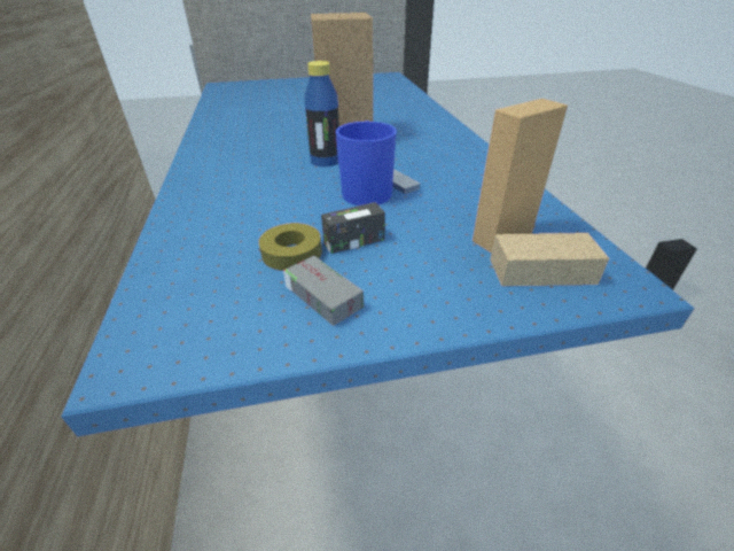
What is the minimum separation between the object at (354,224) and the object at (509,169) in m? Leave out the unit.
0.099
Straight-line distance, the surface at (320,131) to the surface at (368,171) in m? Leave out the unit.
0.149
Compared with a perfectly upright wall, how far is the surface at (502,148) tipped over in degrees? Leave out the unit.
0
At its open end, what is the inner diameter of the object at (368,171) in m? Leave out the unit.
0.069
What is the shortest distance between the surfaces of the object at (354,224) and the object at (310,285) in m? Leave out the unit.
0.034
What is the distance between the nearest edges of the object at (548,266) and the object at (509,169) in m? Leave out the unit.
0.012
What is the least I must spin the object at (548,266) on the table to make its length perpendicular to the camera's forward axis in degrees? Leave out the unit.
1
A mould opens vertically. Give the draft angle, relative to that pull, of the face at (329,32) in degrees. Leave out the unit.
0
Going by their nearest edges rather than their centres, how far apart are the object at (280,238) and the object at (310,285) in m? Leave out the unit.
0.013
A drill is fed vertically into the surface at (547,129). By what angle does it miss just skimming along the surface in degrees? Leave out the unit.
0
